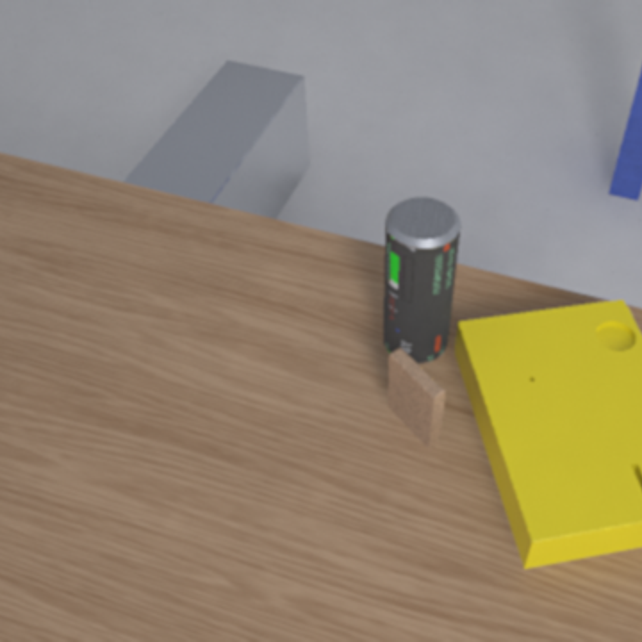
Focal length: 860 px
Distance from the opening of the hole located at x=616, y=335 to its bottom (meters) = 0.006
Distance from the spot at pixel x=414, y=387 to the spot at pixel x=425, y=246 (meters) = 0.099
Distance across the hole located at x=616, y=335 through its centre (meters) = 0.031
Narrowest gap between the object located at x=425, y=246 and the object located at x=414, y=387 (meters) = 0.034
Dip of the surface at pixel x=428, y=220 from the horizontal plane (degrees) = 0
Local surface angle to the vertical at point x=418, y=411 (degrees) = 0
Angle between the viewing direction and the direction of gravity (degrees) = 42
